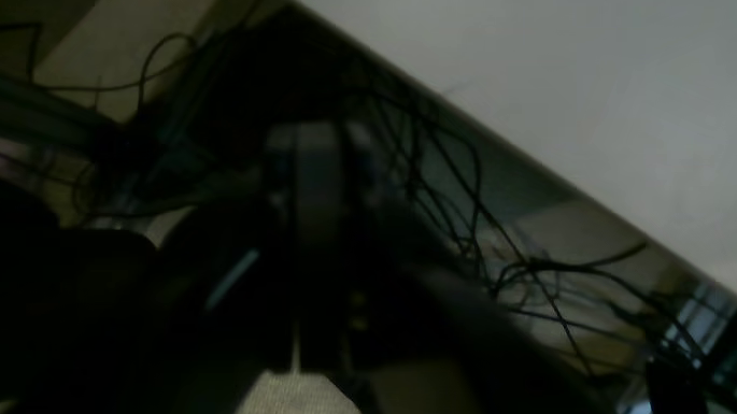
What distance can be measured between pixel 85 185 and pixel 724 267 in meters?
0.948

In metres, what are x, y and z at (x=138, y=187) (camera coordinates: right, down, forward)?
(-0.388, -0.032, 0.950)

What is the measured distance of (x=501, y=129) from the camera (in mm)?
213

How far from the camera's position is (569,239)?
3.131 ft

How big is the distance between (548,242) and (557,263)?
36mm

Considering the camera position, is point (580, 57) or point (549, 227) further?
point (549, 227)

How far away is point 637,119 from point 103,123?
0.761 meters

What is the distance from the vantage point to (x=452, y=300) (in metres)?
0.075

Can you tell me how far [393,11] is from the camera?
217mm

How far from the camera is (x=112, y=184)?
94.6 centimetres

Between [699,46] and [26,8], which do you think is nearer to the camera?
[699,46]

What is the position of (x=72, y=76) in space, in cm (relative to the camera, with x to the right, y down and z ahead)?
(-52.3, -23.0, 98.1)

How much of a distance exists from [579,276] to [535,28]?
0.797 m

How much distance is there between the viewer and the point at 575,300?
37.16 inches

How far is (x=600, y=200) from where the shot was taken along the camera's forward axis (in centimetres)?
21.0

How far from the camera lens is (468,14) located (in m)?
0.216

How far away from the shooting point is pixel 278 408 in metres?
0.945

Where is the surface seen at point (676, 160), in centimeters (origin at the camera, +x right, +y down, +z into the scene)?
(10.4, -1.6, 21.0)

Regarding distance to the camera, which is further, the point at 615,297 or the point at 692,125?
the point at 615,297

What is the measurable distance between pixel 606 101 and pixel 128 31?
962 millimetres

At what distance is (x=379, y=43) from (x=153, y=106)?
2.775 feet
